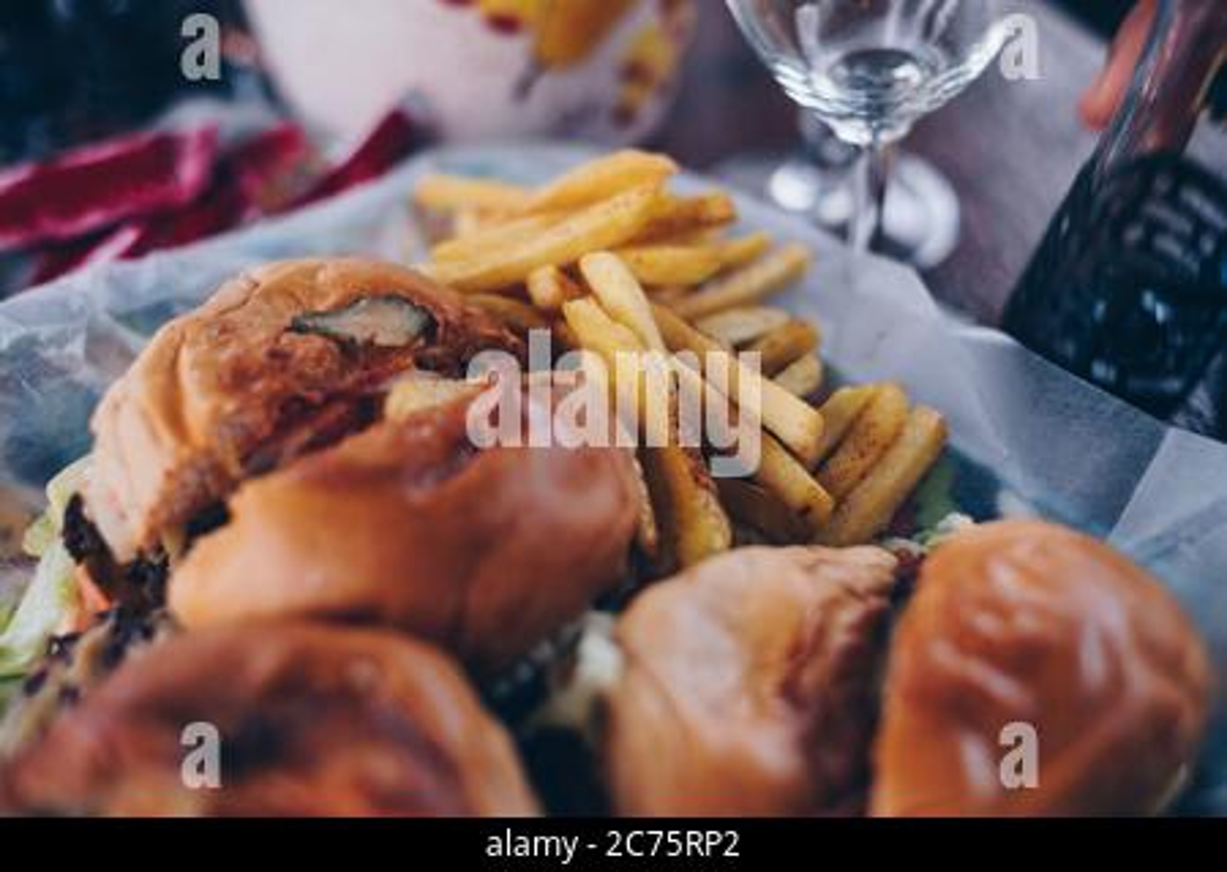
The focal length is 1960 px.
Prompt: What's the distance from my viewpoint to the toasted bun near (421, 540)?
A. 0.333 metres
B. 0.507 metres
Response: A.

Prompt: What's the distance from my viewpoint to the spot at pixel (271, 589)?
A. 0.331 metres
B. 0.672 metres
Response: A.

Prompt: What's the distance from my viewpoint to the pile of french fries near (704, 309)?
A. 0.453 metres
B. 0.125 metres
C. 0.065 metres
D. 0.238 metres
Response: A.

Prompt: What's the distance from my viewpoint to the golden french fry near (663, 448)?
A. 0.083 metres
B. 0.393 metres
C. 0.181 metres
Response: B.

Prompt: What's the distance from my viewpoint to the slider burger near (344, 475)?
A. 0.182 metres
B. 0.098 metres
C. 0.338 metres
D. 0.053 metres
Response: C.

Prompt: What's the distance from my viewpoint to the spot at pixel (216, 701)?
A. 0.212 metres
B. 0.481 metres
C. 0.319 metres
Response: C.

